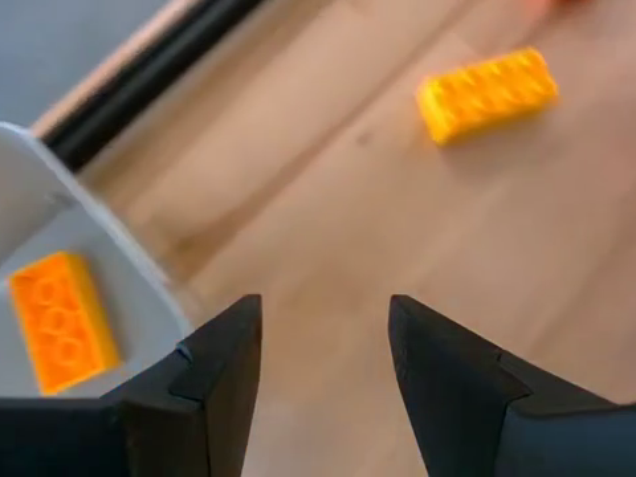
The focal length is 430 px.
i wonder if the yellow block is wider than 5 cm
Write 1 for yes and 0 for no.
0
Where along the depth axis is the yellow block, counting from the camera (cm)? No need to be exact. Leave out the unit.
23
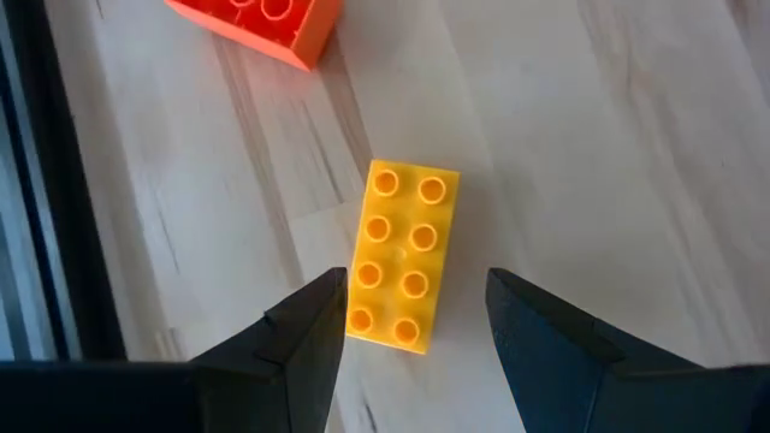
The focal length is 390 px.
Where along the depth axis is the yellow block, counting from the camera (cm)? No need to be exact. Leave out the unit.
14
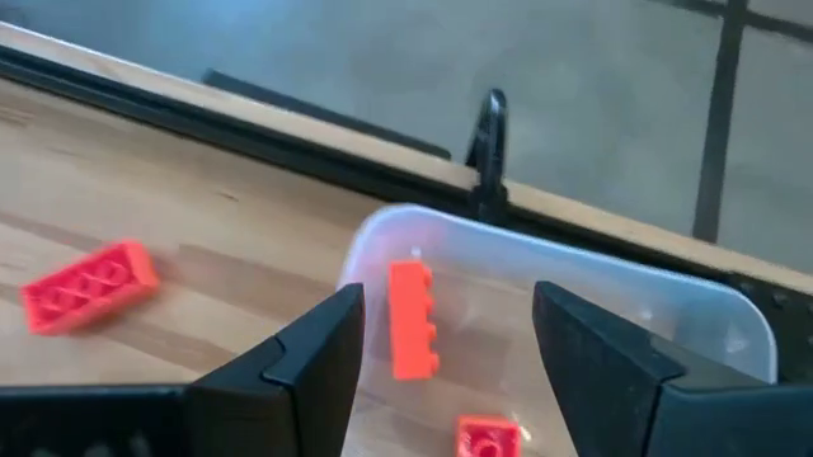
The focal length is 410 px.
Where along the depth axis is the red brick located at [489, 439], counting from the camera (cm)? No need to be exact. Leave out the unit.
22
